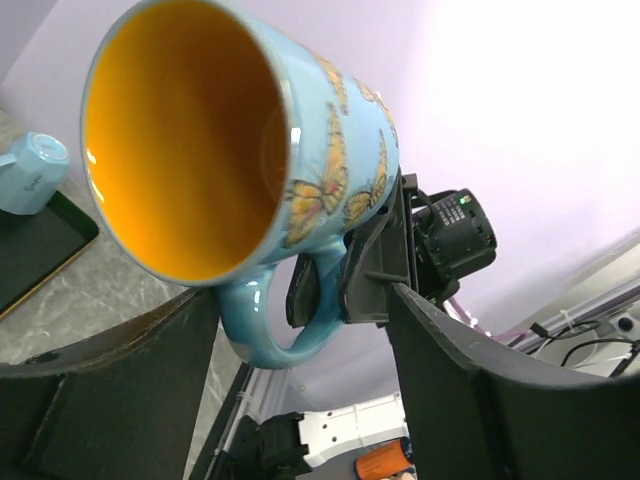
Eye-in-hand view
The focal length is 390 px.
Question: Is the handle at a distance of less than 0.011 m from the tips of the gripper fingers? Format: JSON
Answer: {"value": false}

